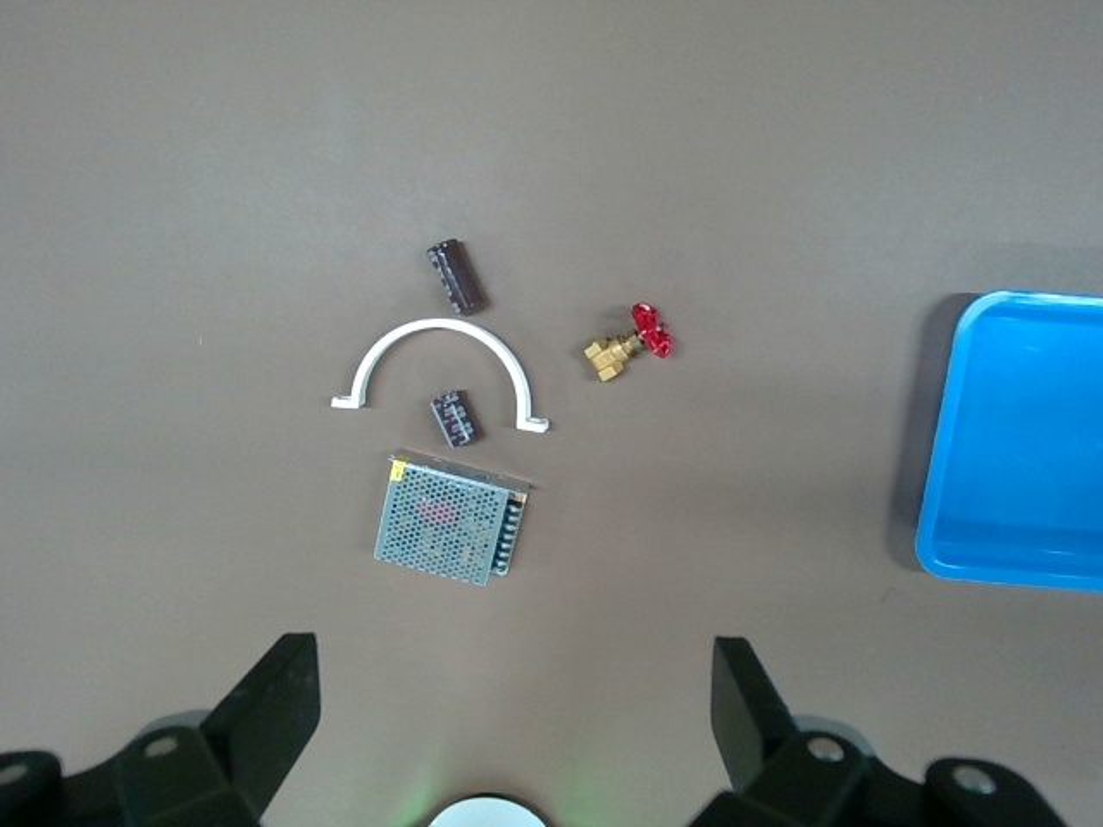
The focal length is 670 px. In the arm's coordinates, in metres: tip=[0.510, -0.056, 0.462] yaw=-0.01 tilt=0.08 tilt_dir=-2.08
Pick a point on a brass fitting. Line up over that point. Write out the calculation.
Brass fitting: at (607, 354)
Going straight down, the gripper lands at: (565, 408)
Offset right in the image ≈ 0.038 m
Offset up in the image ≈ 0.052 m
Image right, in the arm's axes = (cos(yaw), sin(yaw)) = (cos(-0.01), sin(-0.01)) = (1.000, -0.010)
Image up, in the arm's axes = (-sin(yaw), cos(yaw)) = (0.010, 1.000)
Move = offset right · image right + offset up · image up = 0.038 · (1.000, -0.010) + 0.052 · (0.010, 1.000) = (0.039, 0.052) m
Target = tip + move = (0.510, -0.056) + (0.039, 0.052) = (0.549, -0.004) m
Distance to move = √(0.039² + 0.052²) = 0.065 m
Lined up to begin with (within 0.02 m)? 0.065 ≥ 0.02, so no
